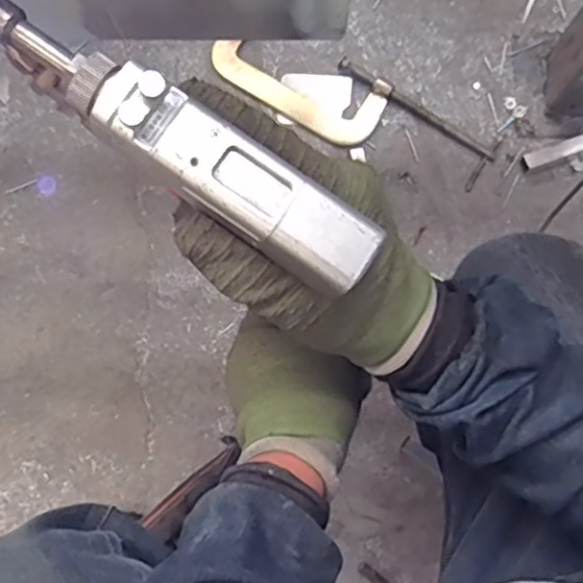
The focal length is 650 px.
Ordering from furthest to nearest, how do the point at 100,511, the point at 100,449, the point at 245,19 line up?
the point at 100,449 > the point at 100,511 > the point at 245,19

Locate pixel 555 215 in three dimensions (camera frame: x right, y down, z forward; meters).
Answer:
(0.327, -0.096, 0.839)

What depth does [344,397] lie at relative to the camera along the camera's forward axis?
40.5 centimetres

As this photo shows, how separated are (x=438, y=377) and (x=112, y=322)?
0.556m

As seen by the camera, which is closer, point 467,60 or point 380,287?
point 380,287

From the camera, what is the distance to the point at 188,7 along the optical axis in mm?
307

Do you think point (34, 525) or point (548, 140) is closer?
point (34, 525)

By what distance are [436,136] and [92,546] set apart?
25.81 inches

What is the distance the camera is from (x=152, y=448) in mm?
794

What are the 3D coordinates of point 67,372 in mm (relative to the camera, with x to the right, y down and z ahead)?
(-284, 102, 807)

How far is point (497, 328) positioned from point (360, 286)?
0.269ft

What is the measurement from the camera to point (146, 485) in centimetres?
78.7

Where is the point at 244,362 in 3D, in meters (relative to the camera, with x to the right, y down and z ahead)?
(-0.031, 0.046, 0.421)

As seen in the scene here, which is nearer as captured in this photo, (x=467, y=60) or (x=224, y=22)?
(x=224, y=22)

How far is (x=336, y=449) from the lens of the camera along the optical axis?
387 mm

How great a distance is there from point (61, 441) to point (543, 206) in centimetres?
66.7

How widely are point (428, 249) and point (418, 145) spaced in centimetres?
13.6

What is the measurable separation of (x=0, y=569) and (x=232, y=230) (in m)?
0.217

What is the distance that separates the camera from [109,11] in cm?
31.1

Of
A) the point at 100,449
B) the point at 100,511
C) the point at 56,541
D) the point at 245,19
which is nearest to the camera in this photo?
the point at 245,19

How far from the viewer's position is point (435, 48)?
0.867 m

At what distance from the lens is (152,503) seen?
782 mm

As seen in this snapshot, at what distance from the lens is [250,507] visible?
340 mm
